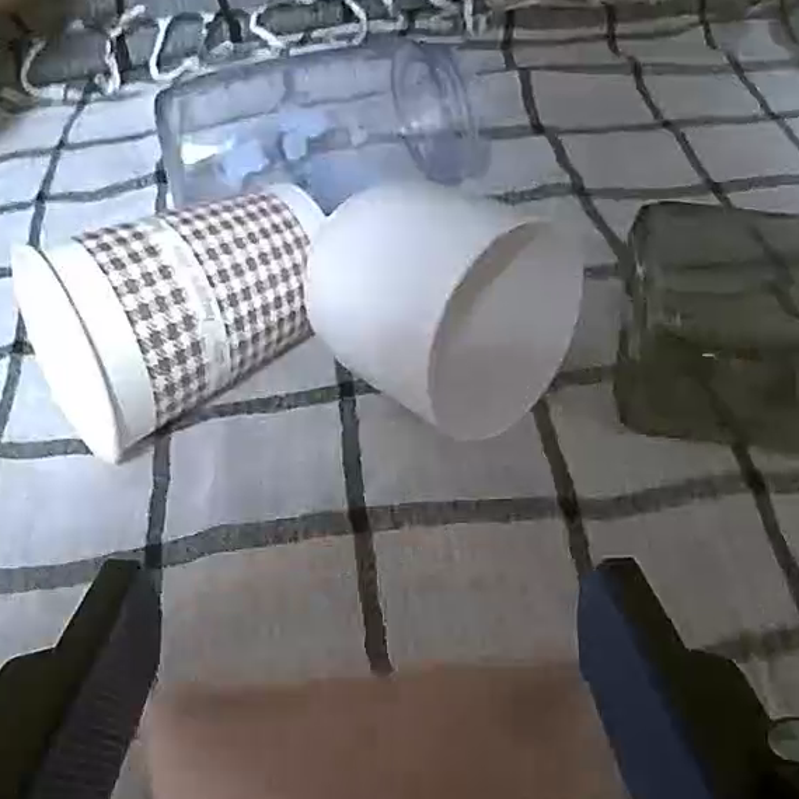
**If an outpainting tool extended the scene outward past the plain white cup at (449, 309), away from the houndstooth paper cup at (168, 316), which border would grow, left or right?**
Right.

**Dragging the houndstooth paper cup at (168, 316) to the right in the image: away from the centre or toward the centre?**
Toward the centre.

